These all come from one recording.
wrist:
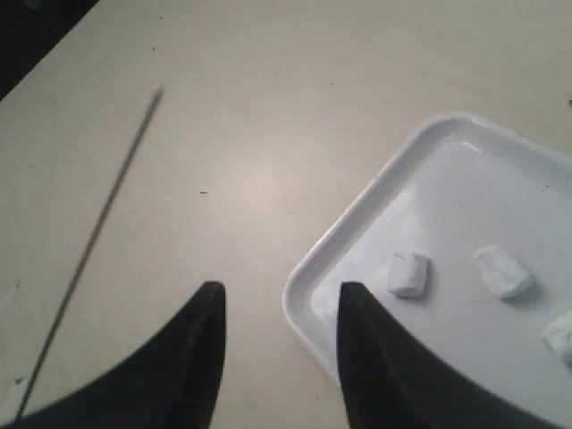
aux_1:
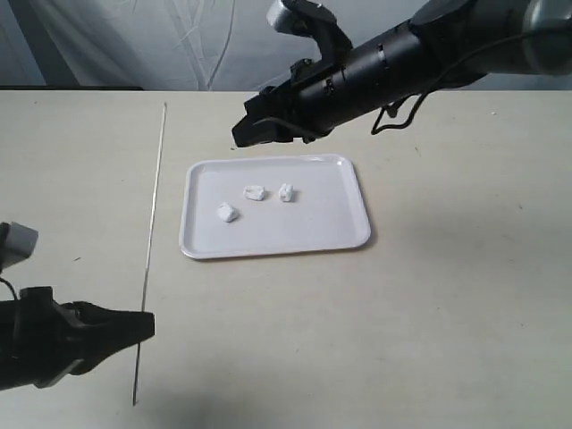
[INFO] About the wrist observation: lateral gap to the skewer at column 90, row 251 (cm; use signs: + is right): -19
